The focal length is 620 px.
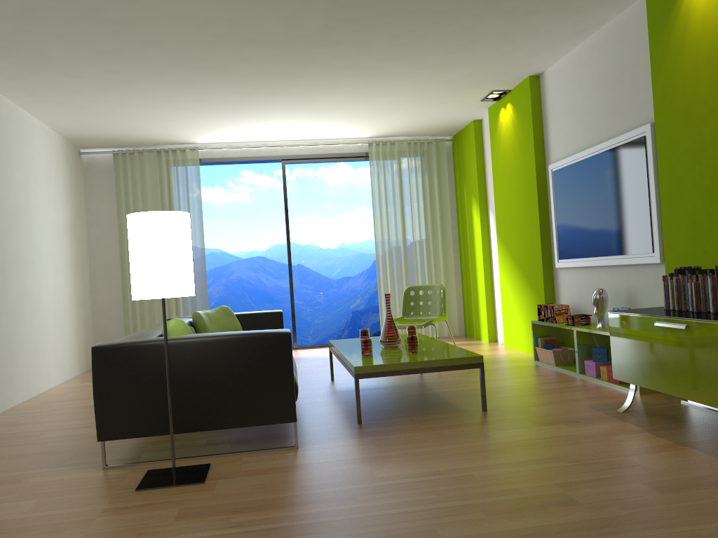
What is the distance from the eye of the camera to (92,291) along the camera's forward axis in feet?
24.8

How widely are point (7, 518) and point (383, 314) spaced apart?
18.7 ft

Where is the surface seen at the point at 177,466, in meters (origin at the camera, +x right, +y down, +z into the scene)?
(-0.91, 0.99, 3.11)

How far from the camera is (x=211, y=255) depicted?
44.8 feet

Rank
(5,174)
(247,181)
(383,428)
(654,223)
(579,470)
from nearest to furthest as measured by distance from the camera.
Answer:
(579,470) → (383,428) → (654,223) → (5,174) → (247,181)

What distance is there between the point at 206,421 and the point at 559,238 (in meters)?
3.61

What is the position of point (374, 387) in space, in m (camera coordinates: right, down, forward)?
(0.12, 0.94, 4.90)

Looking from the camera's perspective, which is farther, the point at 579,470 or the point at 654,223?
the point at 654,223

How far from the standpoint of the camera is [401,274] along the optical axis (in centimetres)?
799

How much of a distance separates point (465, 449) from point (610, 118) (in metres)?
2.91

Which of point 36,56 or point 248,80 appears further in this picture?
point 248,80

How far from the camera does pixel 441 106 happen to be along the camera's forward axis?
6626 millimetres

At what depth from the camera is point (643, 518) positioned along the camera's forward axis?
2117 millimetres

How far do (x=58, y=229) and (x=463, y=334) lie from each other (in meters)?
4.99

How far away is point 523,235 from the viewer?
6.12 metres

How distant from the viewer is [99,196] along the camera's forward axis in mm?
7593

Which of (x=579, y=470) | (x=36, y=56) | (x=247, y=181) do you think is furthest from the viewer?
(x=247, y=181)

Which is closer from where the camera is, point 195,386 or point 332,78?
point 195,386

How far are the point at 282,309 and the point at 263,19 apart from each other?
10.3m

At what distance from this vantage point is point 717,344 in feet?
9.21

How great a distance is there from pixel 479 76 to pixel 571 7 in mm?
1443

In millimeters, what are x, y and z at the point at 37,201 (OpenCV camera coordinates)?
(-3091, -651, 5979)

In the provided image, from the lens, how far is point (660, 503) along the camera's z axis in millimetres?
2239
